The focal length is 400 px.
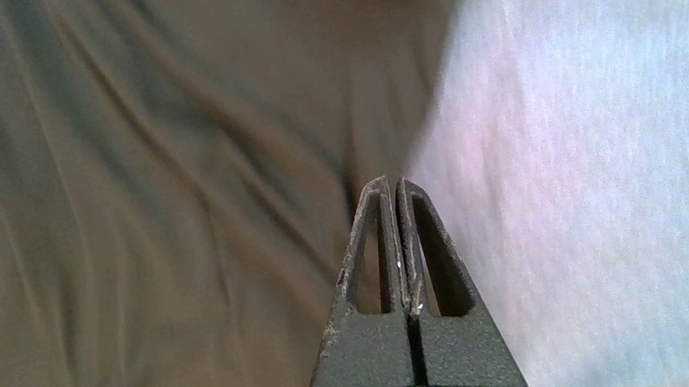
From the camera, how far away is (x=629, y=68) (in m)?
0.142

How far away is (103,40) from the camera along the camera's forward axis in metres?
0.197

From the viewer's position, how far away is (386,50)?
15.3cm

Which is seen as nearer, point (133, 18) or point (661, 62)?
point (661, 62)

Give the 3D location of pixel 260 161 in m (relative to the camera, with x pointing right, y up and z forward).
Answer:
(-0.036, 0.014, 0.170)

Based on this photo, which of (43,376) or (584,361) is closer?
(584,361)

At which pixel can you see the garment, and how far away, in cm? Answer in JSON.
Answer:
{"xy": [150, 152], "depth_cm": 18.9}

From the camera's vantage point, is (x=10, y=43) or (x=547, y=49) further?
(x=10, y=43)

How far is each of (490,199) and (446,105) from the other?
4.4 centimetres

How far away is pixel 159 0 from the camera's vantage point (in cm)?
18.8

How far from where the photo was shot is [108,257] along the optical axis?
203 millimetres

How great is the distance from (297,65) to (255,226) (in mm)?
70

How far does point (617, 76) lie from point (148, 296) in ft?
0.725

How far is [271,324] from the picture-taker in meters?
0.170

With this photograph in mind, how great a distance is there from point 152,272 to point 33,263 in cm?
8.9

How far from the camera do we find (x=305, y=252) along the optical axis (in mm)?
165

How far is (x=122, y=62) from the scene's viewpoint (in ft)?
0.639

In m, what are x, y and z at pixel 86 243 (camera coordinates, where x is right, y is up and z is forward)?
(-0.133, -0.026, 0.208)

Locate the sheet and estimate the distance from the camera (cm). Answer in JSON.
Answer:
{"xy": [579, 152], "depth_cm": 15.1}
